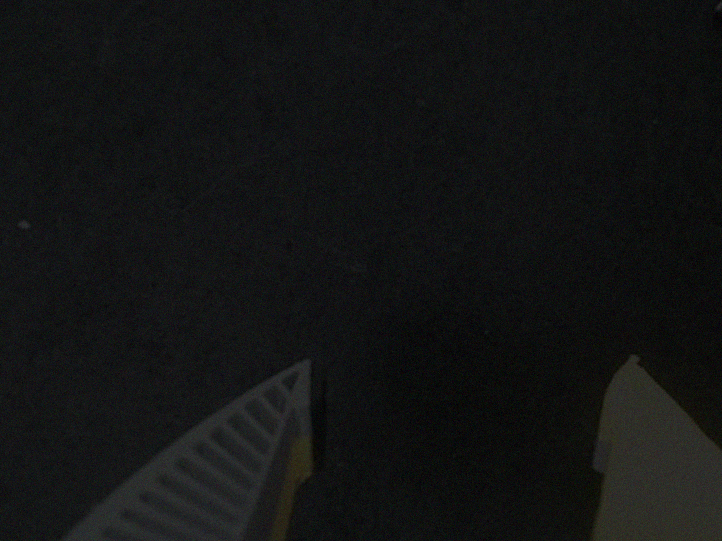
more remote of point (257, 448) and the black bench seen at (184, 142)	the black bench seen at (184, 142)
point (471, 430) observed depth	146 mm
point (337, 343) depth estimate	145 mm
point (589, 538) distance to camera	148 mm
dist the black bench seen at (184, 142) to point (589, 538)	115 mm
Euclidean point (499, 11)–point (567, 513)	102 mm
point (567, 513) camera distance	147 mm
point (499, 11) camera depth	140 mm
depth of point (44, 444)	147 mm
